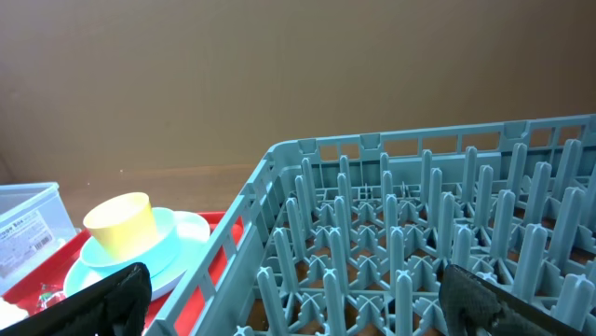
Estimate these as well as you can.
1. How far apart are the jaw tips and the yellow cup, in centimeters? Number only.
31.9
